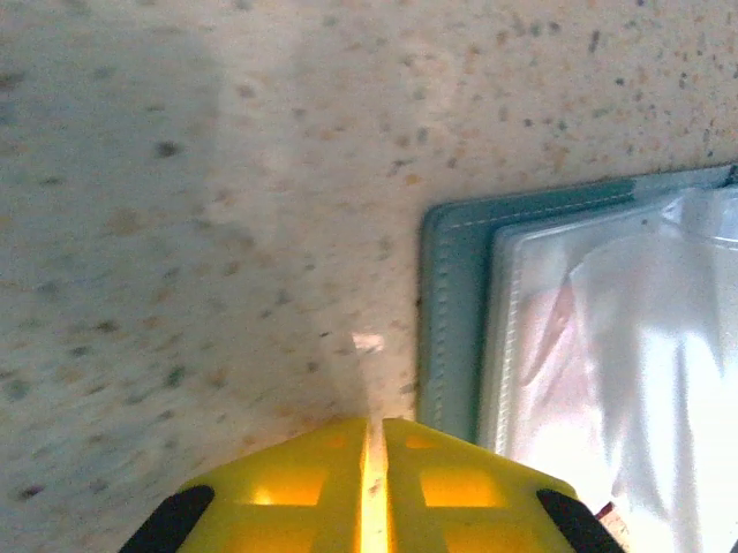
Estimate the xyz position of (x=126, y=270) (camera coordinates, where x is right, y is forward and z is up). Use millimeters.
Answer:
(-34, 63, 1)

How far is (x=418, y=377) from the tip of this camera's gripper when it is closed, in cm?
1.6

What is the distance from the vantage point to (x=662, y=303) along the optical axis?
123 millimetres

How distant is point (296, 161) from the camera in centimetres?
7.0

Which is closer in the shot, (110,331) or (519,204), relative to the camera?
(110,331)

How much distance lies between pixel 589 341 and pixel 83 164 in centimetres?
10.7

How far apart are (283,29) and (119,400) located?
0.198 feet

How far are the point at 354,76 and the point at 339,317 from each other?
41 millimetres

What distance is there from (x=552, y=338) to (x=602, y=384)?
29mm

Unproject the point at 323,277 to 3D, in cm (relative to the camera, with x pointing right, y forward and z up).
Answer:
(-0.8, 7.9, 0.0)

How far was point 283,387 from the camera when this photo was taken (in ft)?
0.268

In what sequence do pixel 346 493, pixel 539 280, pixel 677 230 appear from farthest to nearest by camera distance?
pixel 677 230 > pixel 539 280 > pixel 346 493

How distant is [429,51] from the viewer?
0.075 meters

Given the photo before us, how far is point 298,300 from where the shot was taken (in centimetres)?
7.8

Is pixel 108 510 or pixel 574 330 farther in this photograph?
pixel 574 330

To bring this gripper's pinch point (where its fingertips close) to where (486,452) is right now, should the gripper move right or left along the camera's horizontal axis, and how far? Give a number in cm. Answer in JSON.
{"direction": "right", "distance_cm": 1.8}

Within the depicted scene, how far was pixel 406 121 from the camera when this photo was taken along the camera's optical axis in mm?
77

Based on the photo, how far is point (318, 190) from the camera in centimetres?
7.4

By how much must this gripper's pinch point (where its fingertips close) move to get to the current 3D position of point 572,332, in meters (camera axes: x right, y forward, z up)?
(0.045, 0.009, 0.021)

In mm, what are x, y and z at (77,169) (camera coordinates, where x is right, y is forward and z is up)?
(-37, 57, 14)

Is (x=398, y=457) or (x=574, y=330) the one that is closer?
(x=398, y=457)

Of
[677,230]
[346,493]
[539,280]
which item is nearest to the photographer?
[346,493]

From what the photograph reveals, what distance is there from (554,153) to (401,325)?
50 mm

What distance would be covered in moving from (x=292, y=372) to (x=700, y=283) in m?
0.126

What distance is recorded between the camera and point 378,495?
0.335 feet

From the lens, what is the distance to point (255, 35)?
2.45 inches

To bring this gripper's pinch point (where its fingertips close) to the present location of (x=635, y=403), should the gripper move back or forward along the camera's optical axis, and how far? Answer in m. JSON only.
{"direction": "forward", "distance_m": 0.036}
